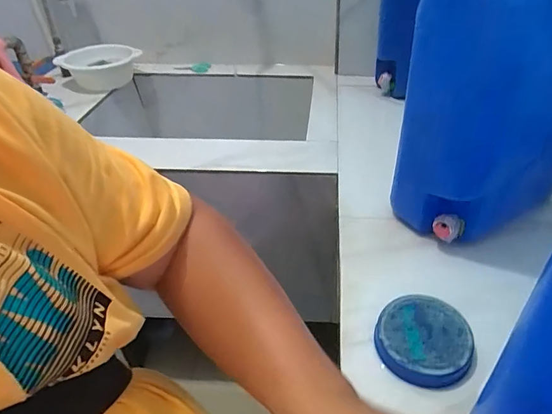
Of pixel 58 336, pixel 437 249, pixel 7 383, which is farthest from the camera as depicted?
pixel 437 249

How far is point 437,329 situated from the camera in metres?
0.498

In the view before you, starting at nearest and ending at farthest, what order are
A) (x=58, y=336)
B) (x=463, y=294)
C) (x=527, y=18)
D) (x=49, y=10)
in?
(x=58, y=336) < (x=527, y=18) < (x=463, y=294) < (x=49, y=10)

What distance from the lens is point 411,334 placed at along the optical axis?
1.641 feet

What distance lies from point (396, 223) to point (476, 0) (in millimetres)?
370

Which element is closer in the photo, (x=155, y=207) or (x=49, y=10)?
(x=155, y=207)

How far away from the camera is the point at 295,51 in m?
1.412

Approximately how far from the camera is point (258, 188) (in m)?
0.896

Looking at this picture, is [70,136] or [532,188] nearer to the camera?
[70,136]

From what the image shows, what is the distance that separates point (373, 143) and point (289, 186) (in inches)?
19.79

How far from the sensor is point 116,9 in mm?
1388

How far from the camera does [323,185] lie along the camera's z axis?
2.794 ft

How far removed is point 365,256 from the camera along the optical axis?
65.0cm

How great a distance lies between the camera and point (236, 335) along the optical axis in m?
0.320

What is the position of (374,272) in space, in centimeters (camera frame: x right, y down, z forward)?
(15.6, 10.3, 62.2)

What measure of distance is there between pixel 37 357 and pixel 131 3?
1453mm

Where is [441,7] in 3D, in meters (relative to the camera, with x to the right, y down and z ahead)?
(0.204, -0.244, 0.475)

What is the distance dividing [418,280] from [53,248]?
50.4 centimetres

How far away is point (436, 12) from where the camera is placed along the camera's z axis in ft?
1.589

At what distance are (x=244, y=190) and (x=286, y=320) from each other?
0.610 meters

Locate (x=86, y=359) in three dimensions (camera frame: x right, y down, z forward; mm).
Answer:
(-106, 86, 235)

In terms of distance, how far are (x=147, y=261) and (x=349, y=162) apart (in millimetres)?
1104

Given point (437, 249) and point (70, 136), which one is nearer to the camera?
point (70, 136)
